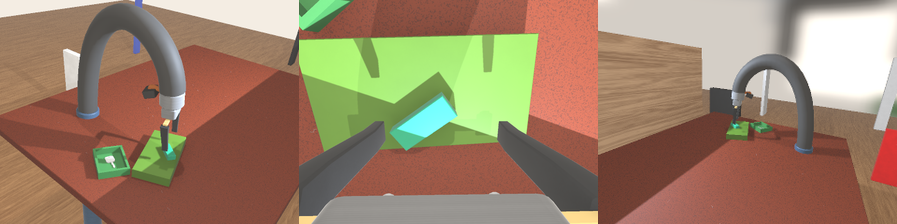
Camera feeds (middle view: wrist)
depth from camera for the spot at <570, 63>
(Unit: m) Digits only.
Answer: 0.22
Relative to the spot at <475, 23>, how far back does the spot at <490, 151> sit? (Unit: m) Digits only.
Answer: 0.05
Quick one: depth of the block near <424, 121>? (Unit: m) Digits only.
Answer: 0.18
I want to know how far the box near <414, 77> is from the camera. (Unit: m) Digits only.
Answer: 0.18
What depth would a depth sensor at the camera report for the spot at <357, 85>? (Unit: m) Digits only.
Answer: 0.18
Range to the spot at <325, 125>? (Unit: m) Digits only.
Answer: 0.19
